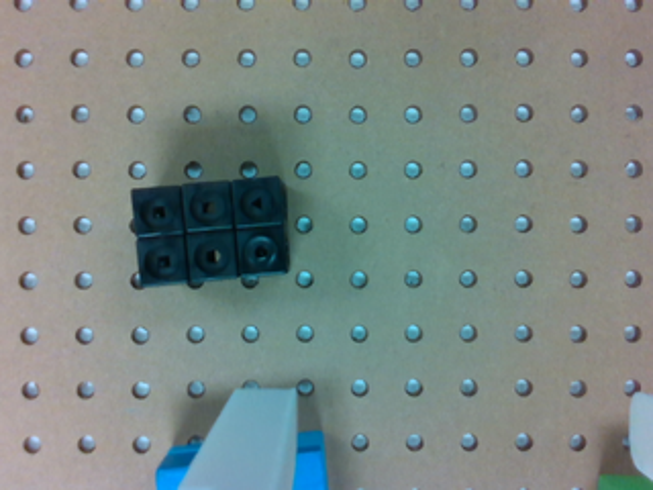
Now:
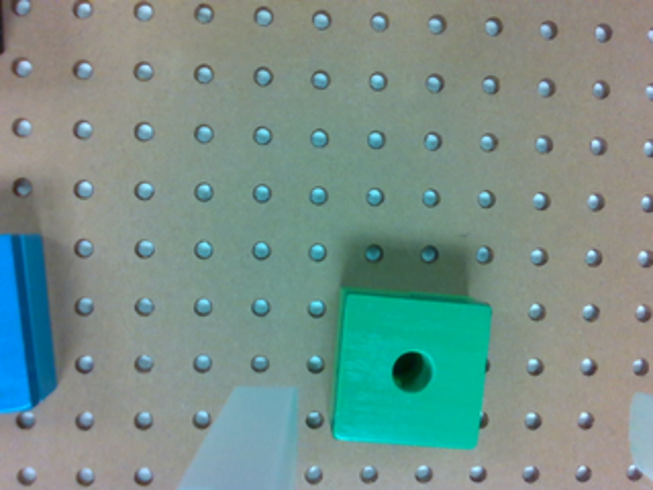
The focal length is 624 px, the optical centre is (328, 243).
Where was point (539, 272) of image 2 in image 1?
out of view
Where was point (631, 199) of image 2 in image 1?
out of view
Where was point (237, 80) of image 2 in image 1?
[499, 283]
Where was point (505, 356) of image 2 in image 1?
out of view
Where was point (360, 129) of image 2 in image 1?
[616, 324]
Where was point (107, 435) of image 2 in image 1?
out of view
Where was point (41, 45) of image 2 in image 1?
[323, 259]
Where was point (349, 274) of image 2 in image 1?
[608, 462]
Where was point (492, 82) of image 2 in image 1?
out of view
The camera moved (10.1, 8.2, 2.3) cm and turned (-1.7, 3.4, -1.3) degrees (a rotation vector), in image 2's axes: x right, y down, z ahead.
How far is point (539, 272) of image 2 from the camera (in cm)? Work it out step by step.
Match in image 1: out of view, so can't triangulate
Estimated depth ≈ 28.7 cm
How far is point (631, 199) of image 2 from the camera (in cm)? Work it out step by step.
Match in image 1: out of view, so can't triangulate
Estimated depth ≈ 28.9 cm
